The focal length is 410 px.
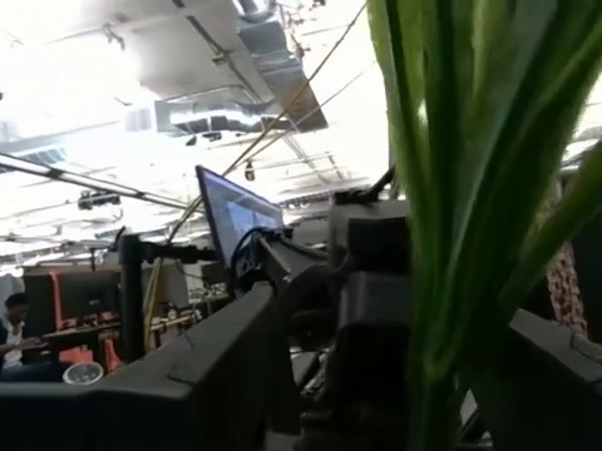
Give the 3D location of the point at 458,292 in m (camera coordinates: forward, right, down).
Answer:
(0.078, 0.031, 0.013)

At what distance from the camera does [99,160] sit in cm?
420.3

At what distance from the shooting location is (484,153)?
0.233 feet

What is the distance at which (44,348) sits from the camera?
3.708 meters

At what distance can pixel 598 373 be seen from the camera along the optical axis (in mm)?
57

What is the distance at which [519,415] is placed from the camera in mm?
72

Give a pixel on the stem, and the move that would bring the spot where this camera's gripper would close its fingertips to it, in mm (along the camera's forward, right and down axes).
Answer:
[450,226], offset (-31, 12, -20)

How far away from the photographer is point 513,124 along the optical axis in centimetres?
6.8

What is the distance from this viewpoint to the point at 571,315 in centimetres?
397.7

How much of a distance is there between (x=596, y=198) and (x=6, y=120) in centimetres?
475.1

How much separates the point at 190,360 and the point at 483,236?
56mm

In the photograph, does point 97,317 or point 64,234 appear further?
point 64,234

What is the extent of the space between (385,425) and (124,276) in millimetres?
1005

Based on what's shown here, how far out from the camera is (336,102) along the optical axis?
12.953 ft

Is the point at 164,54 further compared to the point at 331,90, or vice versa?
the point at 331,90

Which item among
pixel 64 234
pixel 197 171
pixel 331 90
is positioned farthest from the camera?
pixel 64 234

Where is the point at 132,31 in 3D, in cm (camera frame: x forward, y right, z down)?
(302.0, -121.5, -140.3)
